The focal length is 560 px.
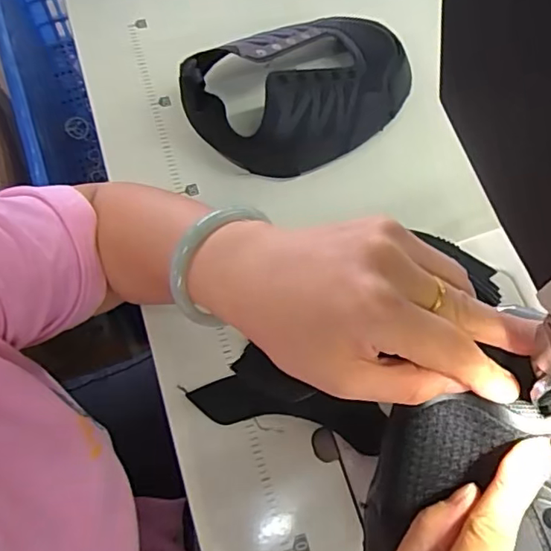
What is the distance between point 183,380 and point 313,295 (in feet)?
0.770

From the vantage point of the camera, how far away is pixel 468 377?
22.8 centimetres

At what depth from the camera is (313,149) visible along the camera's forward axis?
0.480 meters

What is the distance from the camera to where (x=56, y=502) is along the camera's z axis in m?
0.312

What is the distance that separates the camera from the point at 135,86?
53.4 cm

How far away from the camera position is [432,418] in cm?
25.4

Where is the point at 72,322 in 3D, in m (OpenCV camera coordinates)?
(-0.137, 0.032, 0.378)

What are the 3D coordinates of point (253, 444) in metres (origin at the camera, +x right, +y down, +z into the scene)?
(-0.016, 0.126, 0.415)

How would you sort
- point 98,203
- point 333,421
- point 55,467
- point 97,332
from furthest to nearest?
point 97,332
point 333,421
point 98,203
point 55,467

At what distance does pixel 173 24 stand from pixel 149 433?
0.409 m

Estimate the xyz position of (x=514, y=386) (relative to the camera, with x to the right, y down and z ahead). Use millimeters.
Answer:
(103, 48, 242)

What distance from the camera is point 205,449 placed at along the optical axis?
412 mm

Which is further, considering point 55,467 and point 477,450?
point 55,467

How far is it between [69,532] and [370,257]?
0.234 metres

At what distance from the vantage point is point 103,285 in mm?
368

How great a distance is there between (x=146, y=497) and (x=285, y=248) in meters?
0.400

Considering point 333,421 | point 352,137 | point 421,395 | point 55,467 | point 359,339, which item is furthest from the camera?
point 352,137

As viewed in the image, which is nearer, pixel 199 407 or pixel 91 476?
pixel 91 476

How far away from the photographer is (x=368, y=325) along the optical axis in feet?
0.690

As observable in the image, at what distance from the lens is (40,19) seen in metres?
1.040

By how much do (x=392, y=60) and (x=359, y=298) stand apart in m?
0.380

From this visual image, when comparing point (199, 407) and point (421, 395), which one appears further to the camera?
point (199, 407)

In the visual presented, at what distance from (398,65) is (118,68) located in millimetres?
267
